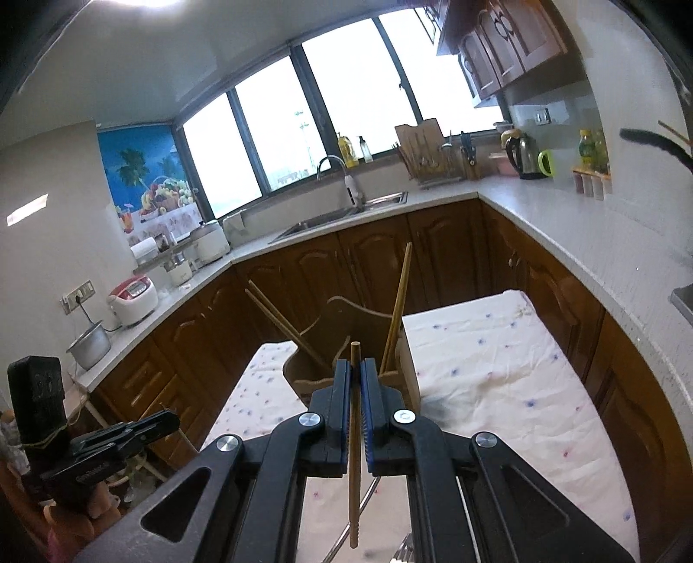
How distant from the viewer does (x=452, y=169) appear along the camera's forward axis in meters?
1.385

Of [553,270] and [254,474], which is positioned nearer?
[254,474]

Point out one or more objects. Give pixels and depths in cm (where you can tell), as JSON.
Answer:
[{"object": "kettle", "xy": [522, 157], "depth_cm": 101.4}, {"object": "rice cooker", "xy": [132, 299], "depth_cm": 93.8}, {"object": "wooden chopstick", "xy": [355, 454]}, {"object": "sink", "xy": [345, 213]}, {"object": "pale countertop", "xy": [562, 225], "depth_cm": 44.8}]

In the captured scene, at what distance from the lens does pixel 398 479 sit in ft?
0.839

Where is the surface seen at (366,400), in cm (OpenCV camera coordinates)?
(0.5, 3.5, 8.5)

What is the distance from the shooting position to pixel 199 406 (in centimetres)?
108.2

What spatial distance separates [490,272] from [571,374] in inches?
41.01

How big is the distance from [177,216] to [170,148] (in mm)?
655

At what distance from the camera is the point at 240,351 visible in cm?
146.1

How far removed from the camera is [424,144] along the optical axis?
52.92 inches

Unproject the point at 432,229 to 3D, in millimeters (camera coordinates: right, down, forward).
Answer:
(387, -318, 1197)

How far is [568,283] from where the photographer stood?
0.381 m

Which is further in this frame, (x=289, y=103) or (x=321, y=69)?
(x=289, y=103)

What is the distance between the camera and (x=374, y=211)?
1.240m

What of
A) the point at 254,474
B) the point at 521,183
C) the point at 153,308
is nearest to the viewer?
the point at 254,474

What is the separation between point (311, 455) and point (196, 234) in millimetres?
1918

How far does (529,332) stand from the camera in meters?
0.370

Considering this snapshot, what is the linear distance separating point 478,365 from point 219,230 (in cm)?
184.5
